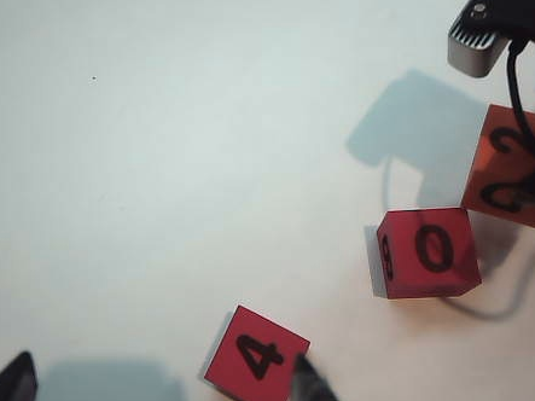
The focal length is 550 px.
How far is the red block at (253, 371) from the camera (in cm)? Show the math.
Real span: about 5.0 cm
Edges: (239, 400), (277, 325)
Apparent span = sqrt((277 - 239)^2 + (400 - 325)^2) = 84 px
Depth = focal length * real span / apparent span = 550 * 5.0 / 84 = 32.7 cm
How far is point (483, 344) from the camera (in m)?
0.376
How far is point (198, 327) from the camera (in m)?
0.405
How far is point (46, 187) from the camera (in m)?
0.466
